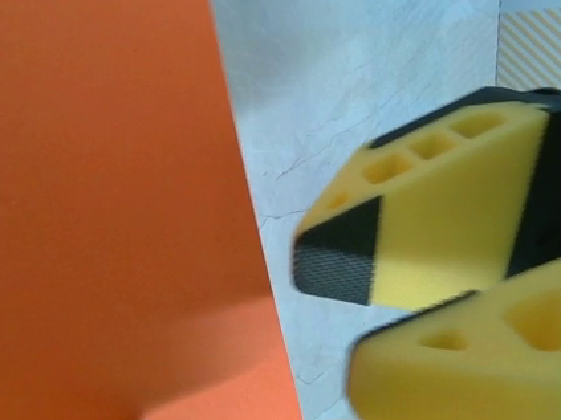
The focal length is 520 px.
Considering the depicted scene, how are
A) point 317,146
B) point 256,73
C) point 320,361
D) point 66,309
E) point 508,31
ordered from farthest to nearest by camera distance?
point 508,31 → point 320,361 → point 317,146 → point 256,73 → point 66,309

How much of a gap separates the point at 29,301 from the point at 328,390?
0.752ft

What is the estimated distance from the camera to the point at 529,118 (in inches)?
4.72

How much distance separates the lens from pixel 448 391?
0.073 meters

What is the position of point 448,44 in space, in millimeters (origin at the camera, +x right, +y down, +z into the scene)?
(117, -115, 387)

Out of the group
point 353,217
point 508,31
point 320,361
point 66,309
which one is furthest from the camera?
point 508,31

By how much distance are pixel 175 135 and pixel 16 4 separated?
0.028 meters

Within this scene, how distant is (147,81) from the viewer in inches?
3.08

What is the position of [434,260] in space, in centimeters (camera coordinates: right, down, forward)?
(3.6, 1.2, 12.6)

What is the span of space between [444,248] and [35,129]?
0.093 meters

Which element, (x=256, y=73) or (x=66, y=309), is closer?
(x=66, y=309)

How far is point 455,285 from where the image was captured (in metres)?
0.132

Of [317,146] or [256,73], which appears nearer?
[256,73]

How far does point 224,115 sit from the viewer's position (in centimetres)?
8.6

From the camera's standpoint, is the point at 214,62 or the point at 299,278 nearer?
the point at 214,62

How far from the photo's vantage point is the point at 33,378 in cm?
7.8

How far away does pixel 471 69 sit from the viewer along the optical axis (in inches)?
17.70

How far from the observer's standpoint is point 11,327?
0.246ft

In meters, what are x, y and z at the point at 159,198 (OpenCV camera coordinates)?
(-0.020, -0.002, 0.083)

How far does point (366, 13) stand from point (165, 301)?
8.59 inches

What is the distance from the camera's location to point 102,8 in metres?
0.073

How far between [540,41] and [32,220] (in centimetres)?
60.6
